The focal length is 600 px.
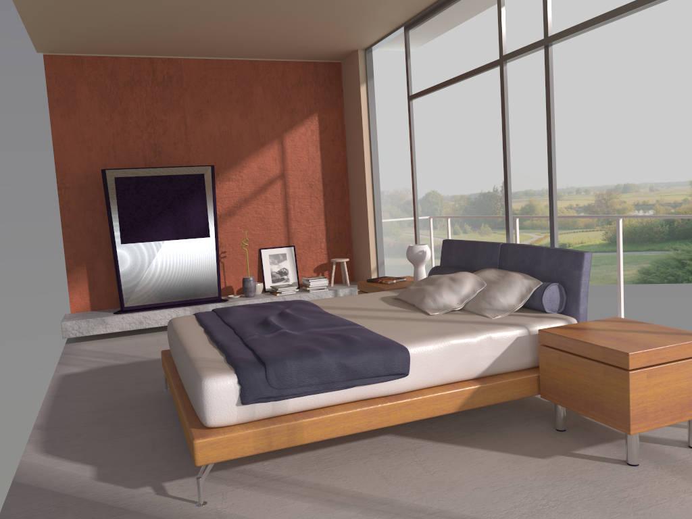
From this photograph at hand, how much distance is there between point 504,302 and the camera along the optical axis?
375cm

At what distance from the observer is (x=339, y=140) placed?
784cm

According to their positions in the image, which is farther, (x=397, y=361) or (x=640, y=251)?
(x=640, y=251)

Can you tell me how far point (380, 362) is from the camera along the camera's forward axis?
3.02 metres

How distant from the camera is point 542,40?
4374mm

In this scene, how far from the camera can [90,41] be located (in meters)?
6.23

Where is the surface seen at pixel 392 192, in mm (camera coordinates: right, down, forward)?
(1927, -2731, 24586)

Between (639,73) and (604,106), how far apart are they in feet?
5.07

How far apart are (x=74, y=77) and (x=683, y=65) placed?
21002 mm

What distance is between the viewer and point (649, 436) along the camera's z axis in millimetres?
3161

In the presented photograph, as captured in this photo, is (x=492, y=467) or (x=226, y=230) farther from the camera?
(x=226, y=230)

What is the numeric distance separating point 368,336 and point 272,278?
444 cm

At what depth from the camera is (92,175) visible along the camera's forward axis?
680 centimetres

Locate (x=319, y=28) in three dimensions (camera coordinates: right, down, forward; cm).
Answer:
(-27, -242, 627)

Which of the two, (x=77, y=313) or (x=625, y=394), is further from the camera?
(x=77, y=313)

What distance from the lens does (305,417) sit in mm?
2885

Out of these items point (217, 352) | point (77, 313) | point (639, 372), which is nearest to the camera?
point (639, 372)

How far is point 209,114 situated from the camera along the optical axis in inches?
284

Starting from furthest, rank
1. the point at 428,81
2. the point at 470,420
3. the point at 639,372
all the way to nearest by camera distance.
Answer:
1. the point at 428,81
2. the point at 470,420
3. the point at 639,372

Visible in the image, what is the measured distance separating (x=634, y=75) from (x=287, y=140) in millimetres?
18340

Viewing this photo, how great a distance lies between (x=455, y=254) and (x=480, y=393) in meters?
1.89

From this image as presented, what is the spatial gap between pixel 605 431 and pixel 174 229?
500cm

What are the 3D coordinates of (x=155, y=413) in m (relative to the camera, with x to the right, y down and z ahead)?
(-1.28, 1.03, 4.01)
